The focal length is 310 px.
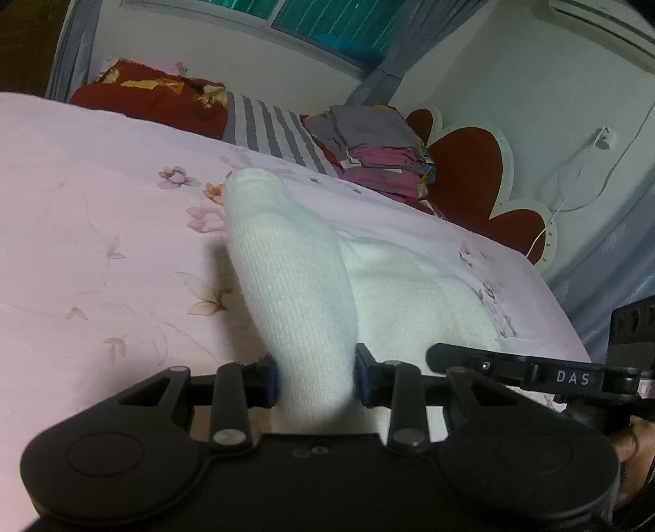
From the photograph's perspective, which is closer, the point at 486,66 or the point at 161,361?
the point at 161,361

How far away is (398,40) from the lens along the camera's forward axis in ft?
4.76

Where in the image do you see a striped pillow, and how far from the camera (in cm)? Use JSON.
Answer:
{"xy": [269, 126], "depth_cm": 138.8}

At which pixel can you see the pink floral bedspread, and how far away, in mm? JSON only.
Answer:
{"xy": [102, 228], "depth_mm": 231}

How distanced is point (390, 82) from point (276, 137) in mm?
999

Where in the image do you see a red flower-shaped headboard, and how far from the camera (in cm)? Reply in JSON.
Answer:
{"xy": [471, 164], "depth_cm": 148.9}

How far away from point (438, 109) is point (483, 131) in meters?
0.49

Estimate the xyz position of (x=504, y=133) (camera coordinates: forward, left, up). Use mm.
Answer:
(1369, -1052, 827)

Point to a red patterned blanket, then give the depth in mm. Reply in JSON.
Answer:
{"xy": [154, 98], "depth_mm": 842}

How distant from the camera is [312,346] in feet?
0.42

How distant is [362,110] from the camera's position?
1.62m

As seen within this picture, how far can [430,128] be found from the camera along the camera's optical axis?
174.9 centimetres

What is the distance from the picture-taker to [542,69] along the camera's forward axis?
1091 mm

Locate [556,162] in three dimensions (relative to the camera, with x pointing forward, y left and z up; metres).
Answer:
(1.111, -1.190, 0.585)

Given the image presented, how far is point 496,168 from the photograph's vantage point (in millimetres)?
1351

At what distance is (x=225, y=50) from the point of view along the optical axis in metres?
1.33

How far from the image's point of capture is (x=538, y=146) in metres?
1.19

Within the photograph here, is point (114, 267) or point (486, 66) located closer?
point (114, 267)

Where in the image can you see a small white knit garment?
[295, 287]

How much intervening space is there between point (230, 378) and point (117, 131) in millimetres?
422

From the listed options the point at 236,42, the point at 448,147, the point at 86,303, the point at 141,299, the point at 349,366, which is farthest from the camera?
the point at 448,147

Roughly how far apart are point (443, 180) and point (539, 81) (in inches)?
36.23
